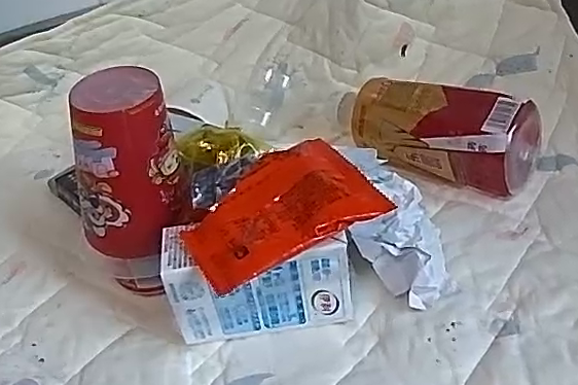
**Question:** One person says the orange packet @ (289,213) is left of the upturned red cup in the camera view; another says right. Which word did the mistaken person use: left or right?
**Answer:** Left

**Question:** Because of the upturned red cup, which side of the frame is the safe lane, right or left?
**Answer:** Right

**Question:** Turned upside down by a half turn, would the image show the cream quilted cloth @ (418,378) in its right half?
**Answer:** No

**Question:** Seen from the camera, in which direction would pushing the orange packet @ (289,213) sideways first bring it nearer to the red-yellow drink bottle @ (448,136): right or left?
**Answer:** Right

